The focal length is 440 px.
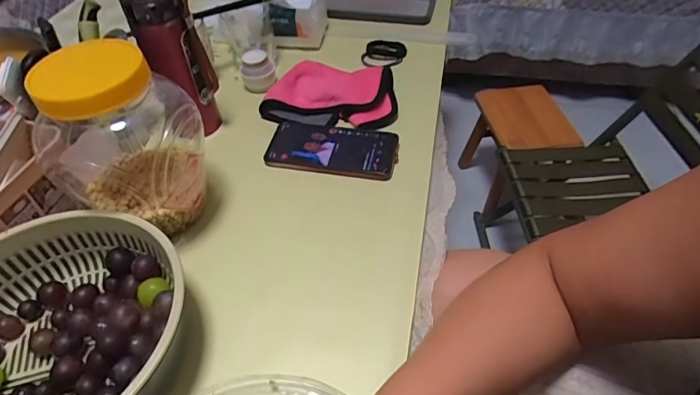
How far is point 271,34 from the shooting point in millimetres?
723

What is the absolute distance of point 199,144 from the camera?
1.547ft

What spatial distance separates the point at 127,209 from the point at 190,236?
7.1 centimetres

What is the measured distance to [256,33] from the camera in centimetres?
73.1

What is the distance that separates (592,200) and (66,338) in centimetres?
83.6

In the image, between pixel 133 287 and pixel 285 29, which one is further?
pixel 285 29

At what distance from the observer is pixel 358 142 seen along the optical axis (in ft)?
1.933

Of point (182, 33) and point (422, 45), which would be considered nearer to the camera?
point (182, 33)

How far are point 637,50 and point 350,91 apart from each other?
1.140 m

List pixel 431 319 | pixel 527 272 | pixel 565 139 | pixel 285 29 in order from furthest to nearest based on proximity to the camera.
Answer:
pixel 565 139, pixel 285 29, pixel 431 319, pixel 527 272

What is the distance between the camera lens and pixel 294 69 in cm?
65.8

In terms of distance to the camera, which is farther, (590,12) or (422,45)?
(590,12)

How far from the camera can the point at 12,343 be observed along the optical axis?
41.6 centimetres

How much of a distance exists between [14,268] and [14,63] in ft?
0.718

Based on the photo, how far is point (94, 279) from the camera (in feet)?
1.518

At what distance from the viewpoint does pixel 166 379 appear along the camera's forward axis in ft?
1.277

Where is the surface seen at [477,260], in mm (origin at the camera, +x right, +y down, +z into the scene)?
(131, 65, 456)

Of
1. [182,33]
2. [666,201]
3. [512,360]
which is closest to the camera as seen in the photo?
[666,201]

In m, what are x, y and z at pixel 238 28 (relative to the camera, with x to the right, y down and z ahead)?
(-0.181, -0.273, 0.725)

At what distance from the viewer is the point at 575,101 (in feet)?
4.704

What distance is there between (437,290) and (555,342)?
4.82 inches

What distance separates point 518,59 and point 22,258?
4.499 feet

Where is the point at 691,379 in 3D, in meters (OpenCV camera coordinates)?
(0.295, 0.157, 0.378)
